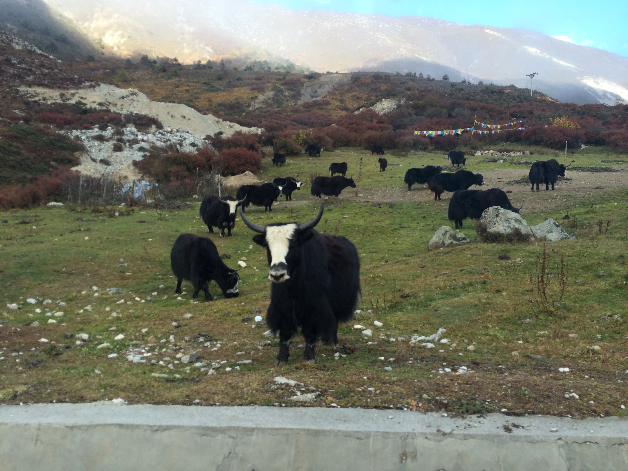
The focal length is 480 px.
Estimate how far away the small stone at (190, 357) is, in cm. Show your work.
Endpoints: (180, 361), (199, 352)
Physical size ~ 23.2 cm
Size in pixels = sqrt((199 - 180)**2 + (361 - 352)**2) = 21 px
Depth = focal length * physical size / size in pixels = 480 * 23.2 / 21 = 530.3 cm
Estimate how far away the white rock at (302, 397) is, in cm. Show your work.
Endpoints: (288, 398), (318, 394)
Physical size ~ 23.8 cm
Size in pixels = sqrt((318 - 288)**2 + (398 - 394)**2) = 30 px
Depth = focal length * physical size / size in pixels = 480 * 23.8 / 30 = 380.8 cm
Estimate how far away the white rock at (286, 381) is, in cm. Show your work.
Endpoints: (273, 379), (302, 384)
Physical size ~ 25.8 cm
Size in pixels = sqrt((302 - 273)**2 + (384 - 379)**2) = 29 px
Depth = focal length * physical size / size in pixels = 480 * 25.8 / 29 = 427.0 cm
